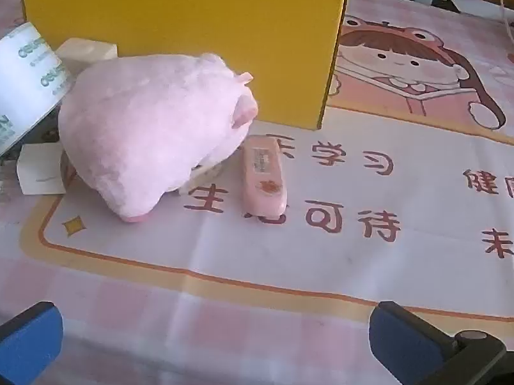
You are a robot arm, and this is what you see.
Would turning the camera to the right make the open yellow cardboard box at pixel (178,23) drift toward the edge of the frame?
yes
Of the two upright gridlines in a rule-of-thirds overlay, which one, left or right, is more distant from the open yellow cardboard box at pixel (178,23)?
right
If the photo were rotated 180 degrees, which side would the pink plush pig end up on, left or right?
right
